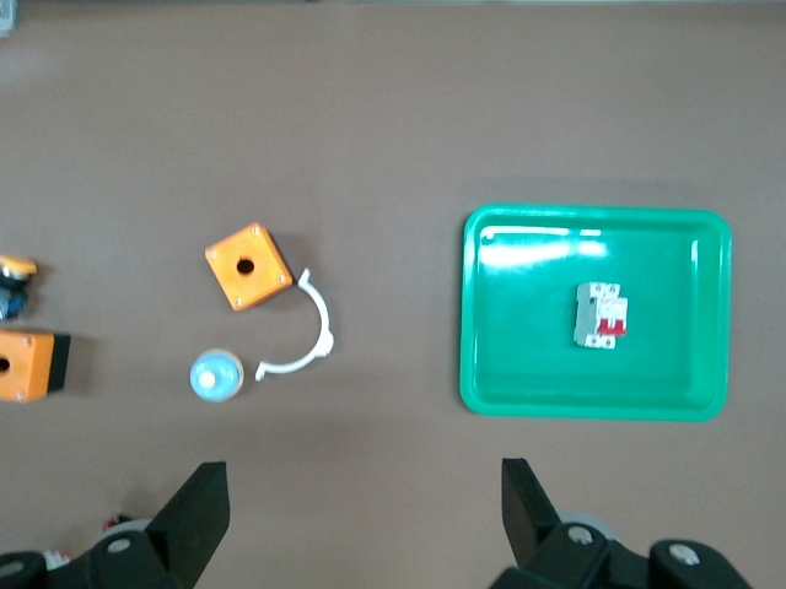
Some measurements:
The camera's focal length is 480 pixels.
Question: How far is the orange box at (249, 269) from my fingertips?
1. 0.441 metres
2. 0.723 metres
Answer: 1. 0.441 metres

